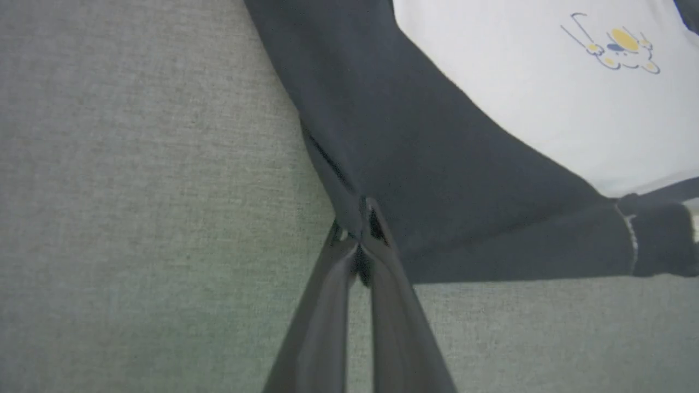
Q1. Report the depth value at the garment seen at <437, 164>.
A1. 147mm

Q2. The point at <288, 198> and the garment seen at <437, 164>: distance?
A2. 82mm

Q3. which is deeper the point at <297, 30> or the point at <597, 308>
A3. The point at <597, 308>

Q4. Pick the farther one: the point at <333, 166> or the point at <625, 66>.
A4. The point at <625, 66>

